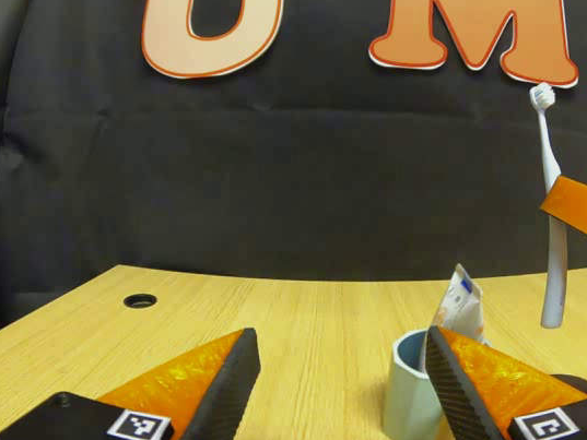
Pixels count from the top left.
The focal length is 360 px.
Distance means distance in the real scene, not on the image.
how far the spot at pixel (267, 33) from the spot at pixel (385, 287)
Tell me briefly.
21.5 in
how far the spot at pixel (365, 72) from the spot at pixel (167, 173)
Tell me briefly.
15.8 in
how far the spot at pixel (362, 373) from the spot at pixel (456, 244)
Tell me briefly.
13.4 in
